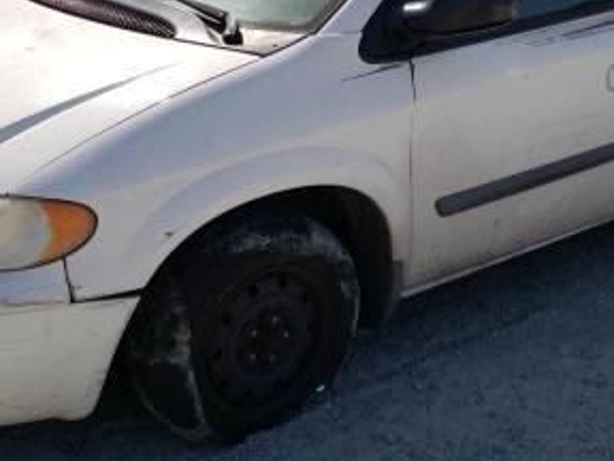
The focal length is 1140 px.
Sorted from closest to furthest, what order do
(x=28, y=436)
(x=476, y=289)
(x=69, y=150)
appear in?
(x=69, y=150) → (x=28, y=436) → (x=476, y=289)

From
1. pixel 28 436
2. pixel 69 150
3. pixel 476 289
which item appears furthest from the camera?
pixel 476 289

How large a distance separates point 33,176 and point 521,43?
1.53 metres

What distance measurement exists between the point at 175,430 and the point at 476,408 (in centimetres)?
92

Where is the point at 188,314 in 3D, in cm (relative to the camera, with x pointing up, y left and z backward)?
(-21, 30, -294)

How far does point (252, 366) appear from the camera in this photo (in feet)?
10.4

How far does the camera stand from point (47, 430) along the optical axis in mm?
3280

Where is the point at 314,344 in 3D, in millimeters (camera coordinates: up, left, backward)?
(-323, -22, -3288)

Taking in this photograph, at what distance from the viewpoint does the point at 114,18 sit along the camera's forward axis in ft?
10.6

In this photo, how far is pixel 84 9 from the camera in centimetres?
334

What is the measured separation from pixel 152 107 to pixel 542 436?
1.47m

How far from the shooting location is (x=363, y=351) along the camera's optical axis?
376 centimetres

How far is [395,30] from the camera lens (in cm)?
311

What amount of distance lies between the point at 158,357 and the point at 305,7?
103 centimetres

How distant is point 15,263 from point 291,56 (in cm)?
88

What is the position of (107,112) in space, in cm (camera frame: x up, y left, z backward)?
(29, 49, -281)

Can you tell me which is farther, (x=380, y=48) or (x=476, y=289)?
(x=476, y=289)

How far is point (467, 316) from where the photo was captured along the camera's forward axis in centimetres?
398

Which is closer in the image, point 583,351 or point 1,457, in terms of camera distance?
point 1,457

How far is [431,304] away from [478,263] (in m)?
0.45

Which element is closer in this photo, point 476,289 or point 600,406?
point 600,406

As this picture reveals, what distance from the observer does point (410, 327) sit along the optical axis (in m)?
3.91

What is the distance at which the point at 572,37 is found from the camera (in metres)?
3.52
